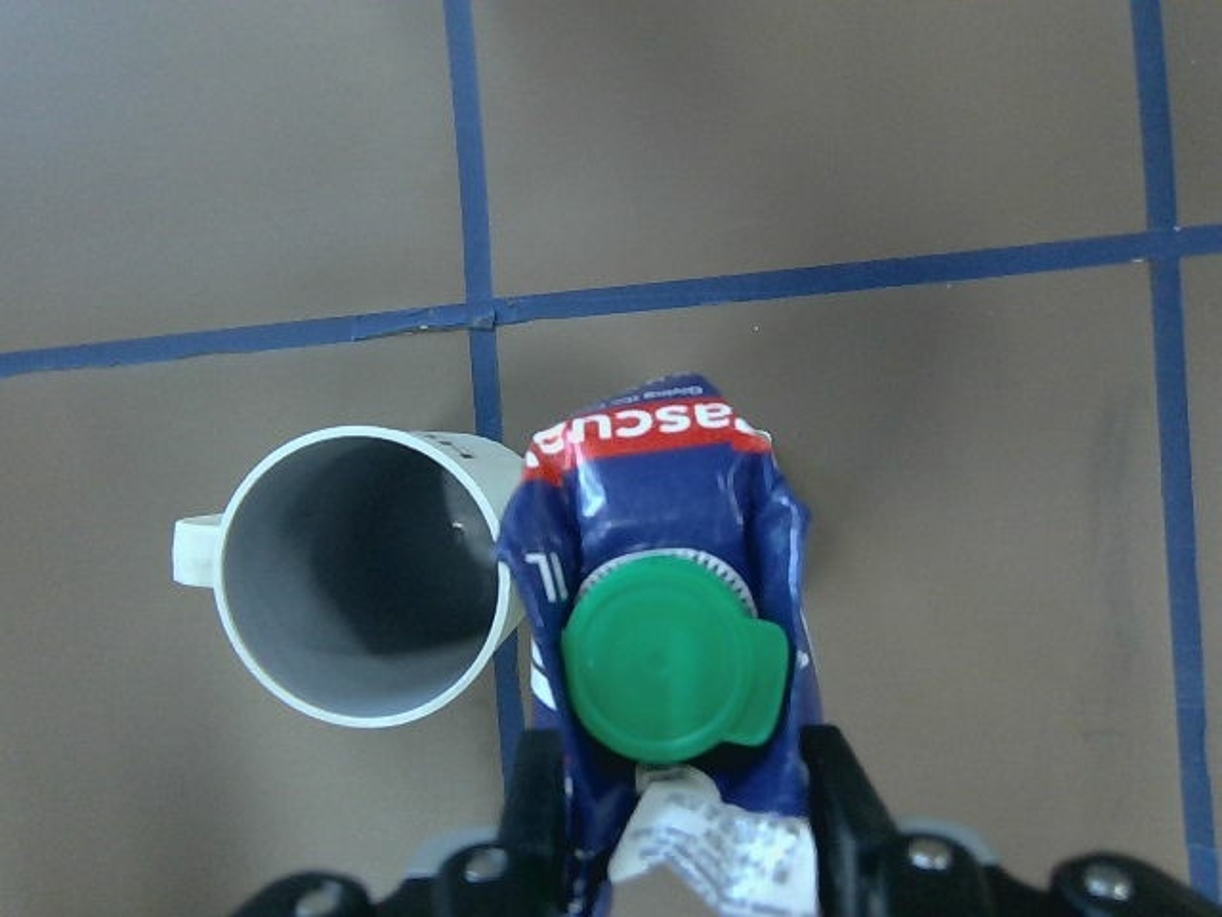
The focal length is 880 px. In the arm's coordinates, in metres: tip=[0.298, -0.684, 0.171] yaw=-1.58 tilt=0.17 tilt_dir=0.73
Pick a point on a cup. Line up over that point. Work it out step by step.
Cup: at (367, 600)
Spot straight below the gripper: (682, 784)
Offset right in the image ~ -0.118 m
Offset up in the image ~ 0.015 m
Image right, in the arm's axes = (cos(yaw), sin(yaw)) = (cos(-1.58), sin(-1.58)) = (-0.009, -1.000)
Image up, in the arm's axes = (-sin(yaw), cos(yaw)) = (1.000, -0.009)
Move = offset right * image right + offset up * image up = -0.118 * (-0.009, -1.000) + 0.015 * (1.000, -0.009) = (0.016, 0.118) m
New position = tip + move = (0.298, -0.684) + (0.016, 0.118) = (0.314, -0.566) m
Length of the move = sqrt(0.016**2 + 0.118**2) = 0.119 m
Already lined up (within 0.02 m)? 0.119 >= 0.02, so no
